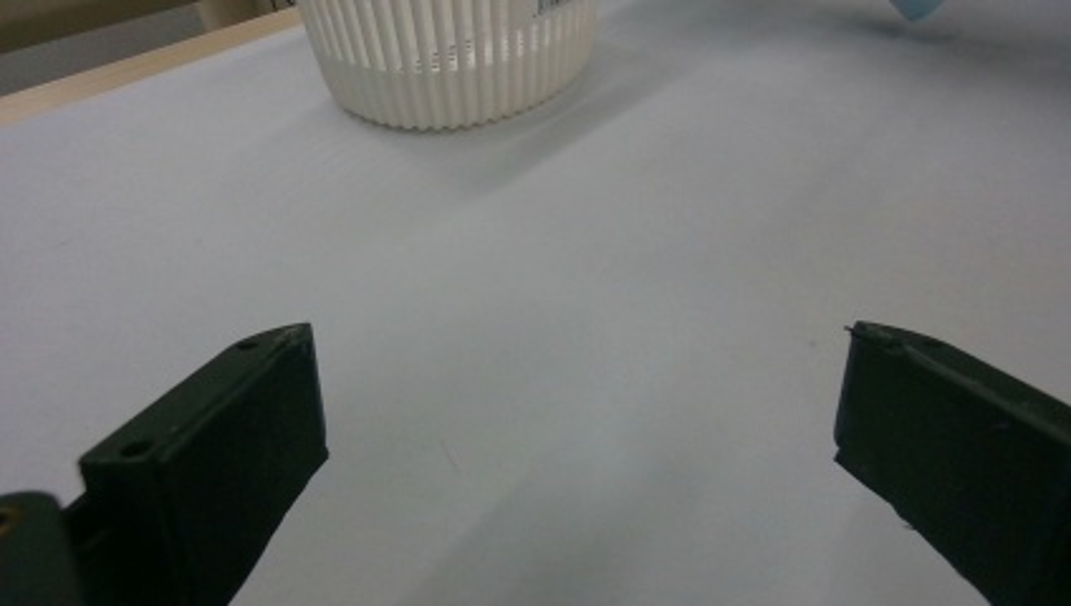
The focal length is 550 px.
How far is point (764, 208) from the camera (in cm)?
22.1
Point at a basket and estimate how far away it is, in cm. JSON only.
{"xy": [433, 64], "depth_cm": 23.4}
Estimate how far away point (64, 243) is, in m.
0.21
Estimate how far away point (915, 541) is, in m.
0.13
